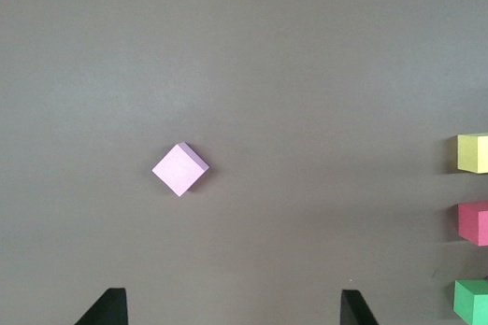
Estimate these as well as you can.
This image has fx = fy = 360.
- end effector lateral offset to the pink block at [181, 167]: 109 millimetres left
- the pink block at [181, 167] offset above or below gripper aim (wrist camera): 36 millimetres up
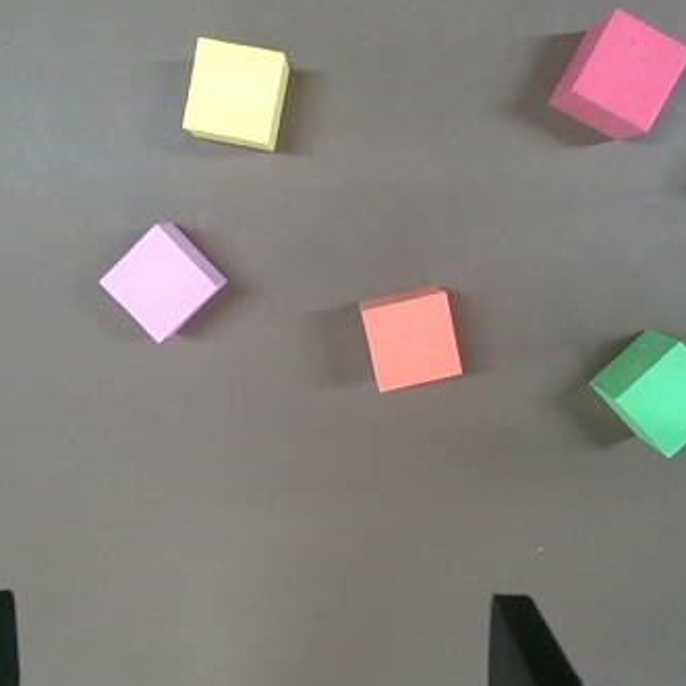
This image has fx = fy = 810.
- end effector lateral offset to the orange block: 84 millimetres right
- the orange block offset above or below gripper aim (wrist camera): 34 millimetres up
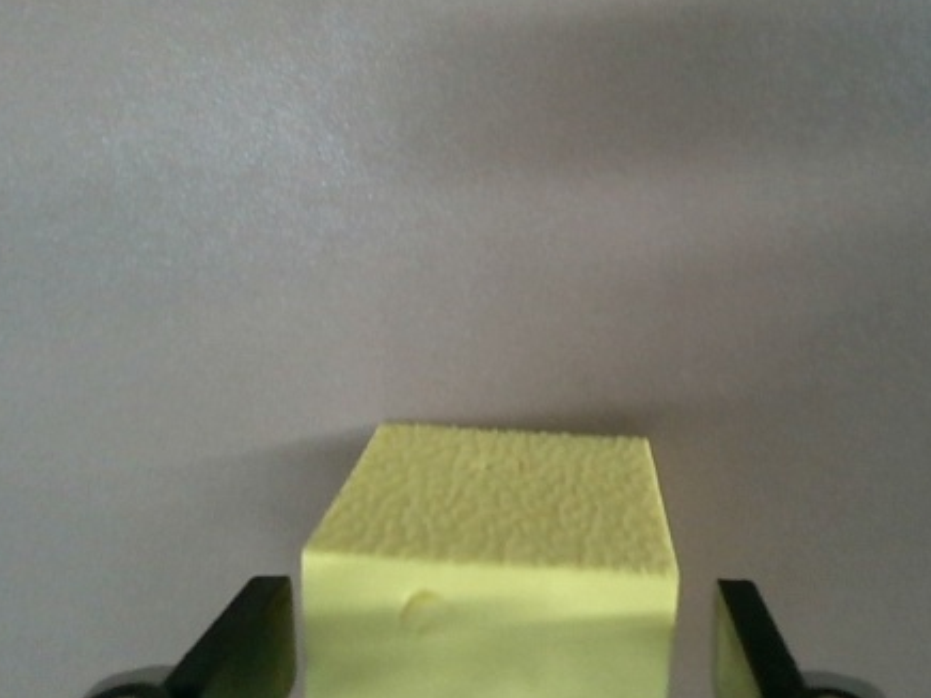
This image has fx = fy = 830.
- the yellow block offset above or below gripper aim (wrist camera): 24 millimetres up
